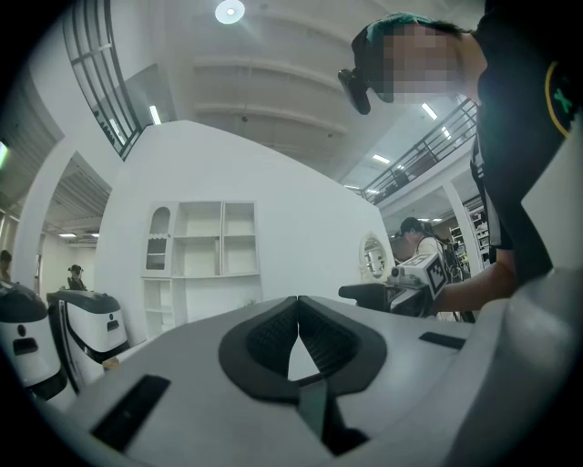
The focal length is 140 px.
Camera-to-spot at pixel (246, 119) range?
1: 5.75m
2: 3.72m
2: 3.72m
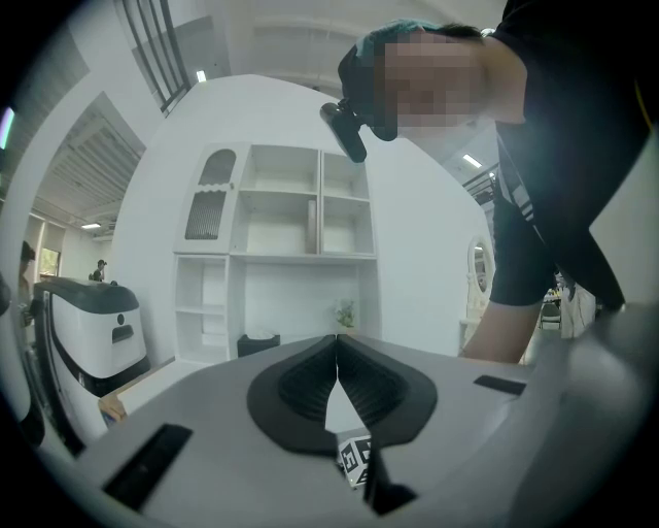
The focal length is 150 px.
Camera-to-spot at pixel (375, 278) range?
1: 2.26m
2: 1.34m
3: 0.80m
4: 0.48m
3: 0.80m
